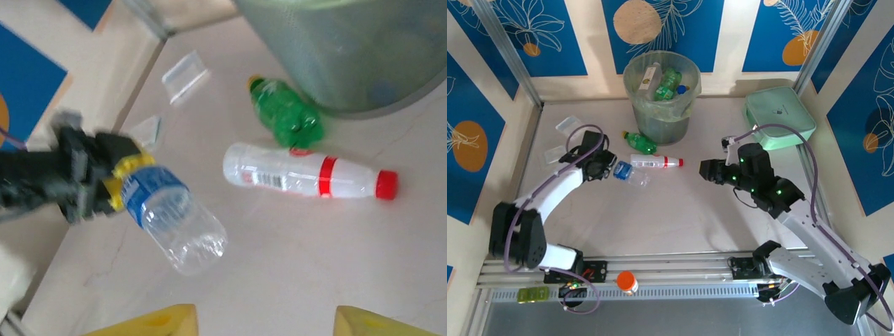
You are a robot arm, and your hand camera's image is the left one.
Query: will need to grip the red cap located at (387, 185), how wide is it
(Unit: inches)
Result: Maybe 0.8in.
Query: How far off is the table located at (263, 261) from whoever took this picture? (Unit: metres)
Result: 0.396m.
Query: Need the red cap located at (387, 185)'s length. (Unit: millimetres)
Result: 29mm, roughly.
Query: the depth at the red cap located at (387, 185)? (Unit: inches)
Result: 12.8in.
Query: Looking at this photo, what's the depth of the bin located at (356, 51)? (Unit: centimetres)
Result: The camera is 29.5cm from the bin located at (356, 51).
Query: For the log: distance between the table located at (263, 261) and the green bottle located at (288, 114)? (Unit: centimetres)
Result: Roughly 18.0cm in a straight line.
